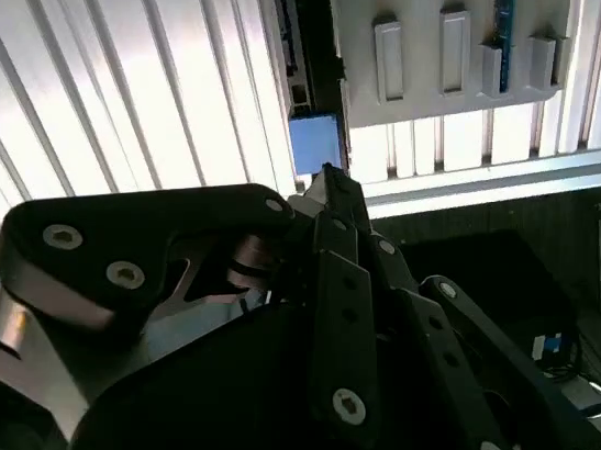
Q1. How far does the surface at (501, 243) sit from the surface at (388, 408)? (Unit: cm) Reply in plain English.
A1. The Euclidean distance from the surface at (388, 408) to the surface at (501, 243) measures 138.3 centimeters.

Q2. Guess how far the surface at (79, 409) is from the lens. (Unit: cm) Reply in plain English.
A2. The distance from the camera to the surface at (79, 409) is 6.6 centimeters.

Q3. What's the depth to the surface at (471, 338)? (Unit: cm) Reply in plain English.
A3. In camera coordinates, the surface at (471, 338) has a depth of 10.7 centimeters.

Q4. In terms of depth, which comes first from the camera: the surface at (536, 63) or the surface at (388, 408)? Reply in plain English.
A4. Measured from the camera, the closer of the surface at (536, 63) and the surface at (388, 408) is the surface at (388, 408).

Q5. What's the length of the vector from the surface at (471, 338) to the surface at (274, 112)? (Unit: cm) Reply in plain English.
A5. Going straight from the surface at (471, 338) to the surface at (274, 112) covers 27.1 centimeters.

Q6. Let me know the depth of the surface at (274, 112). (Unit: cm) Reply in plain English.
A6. The distance from the camera to the surface at (274, 112) is 34.4 centimeters.

